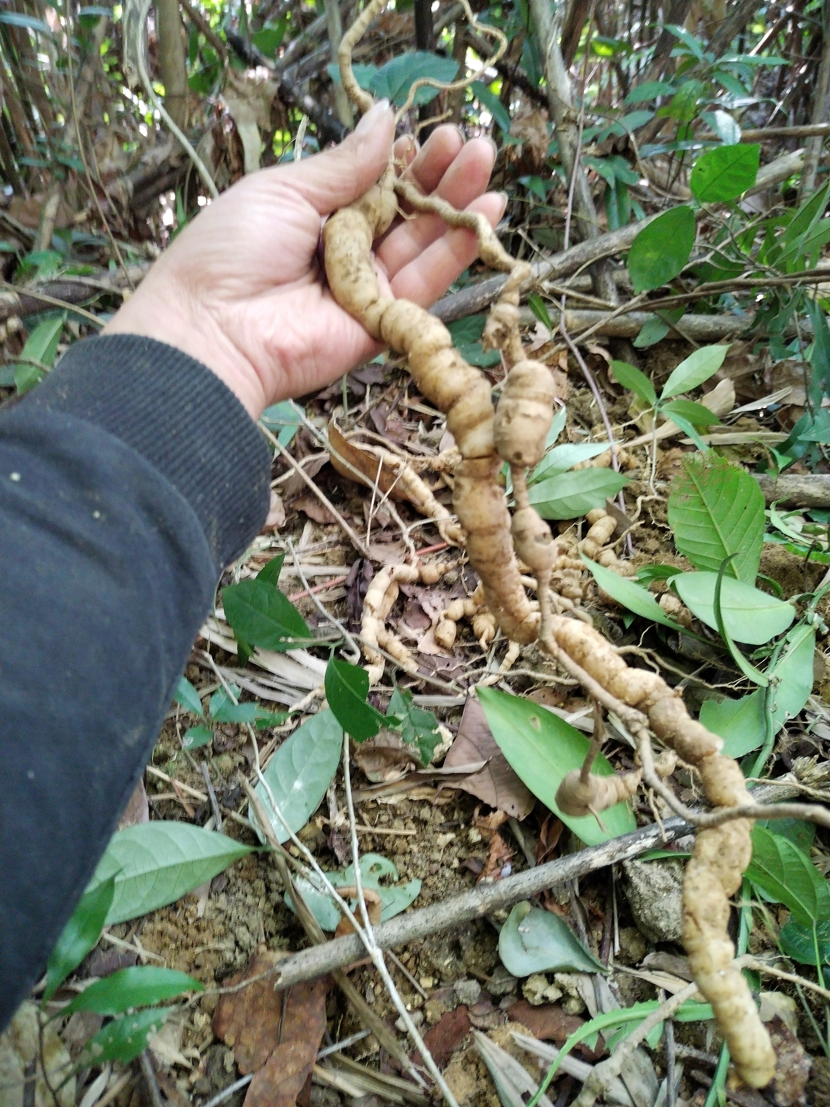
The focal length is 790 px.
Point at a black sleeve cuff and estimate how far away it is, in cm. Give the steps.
Position in the image: (172, 427)
Edge pixels: (77, 343), (267, 514)
Apparent span = √((267 - 77)² + (514 - 343)²) = 256 px
Physical span ≈ 9.4 cm
Distance = focal length × physical span / apparent span = 790 × 9.4 / 256 = 29.0 cm
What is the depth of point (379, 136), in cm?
33.5
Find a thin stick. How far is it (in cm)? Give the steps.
Position in the image: (317, 492)
Edge pixels: (260, 424), (369, 559)
Apparent span = √((369 - 260)² + (559 - 424)²) = 174 px
Physical span ≈ 9.9 cm
Distance = focal length × physical span / apparent span = 790 × 9.9 / 174 = 44.9 cm
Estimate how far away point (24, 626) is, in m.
0.22
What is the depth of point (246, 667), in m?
0.40
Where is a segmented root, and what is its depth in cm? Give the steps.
Position in the image: (540, 550)
Edge pixels: (339, 54), (773, 1070)
Apparent span = √((773 - 339)² + (1070 - 54)²) = 1105 px
Physical span ≈ 39.2 cm
Distance = focal length × physical span / apparent span = 790 × 39.2 / 1105 = 28.0 cm
